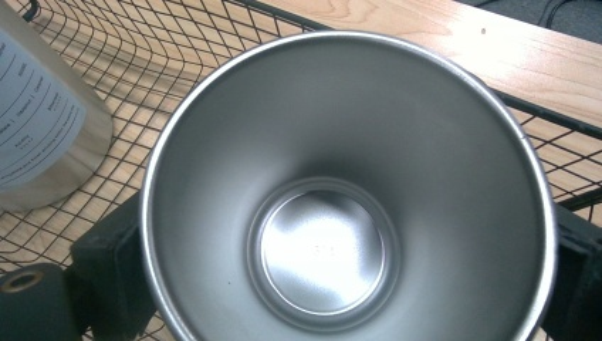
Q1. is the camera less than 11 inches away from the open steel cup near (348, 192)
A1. Yes

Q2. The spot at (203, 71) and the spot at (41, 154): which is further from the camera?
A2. spot at (203, 71)

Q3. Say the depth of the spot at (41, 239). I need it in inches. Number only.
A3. 6.6

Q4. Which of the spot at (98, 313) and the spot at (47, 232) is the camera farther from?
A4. spot at (47, 232)

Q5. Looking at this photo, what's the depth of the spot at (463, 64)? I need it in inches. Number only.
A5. 8.1

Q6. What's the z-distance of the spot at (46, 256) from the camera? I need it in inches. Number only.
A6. 6.5

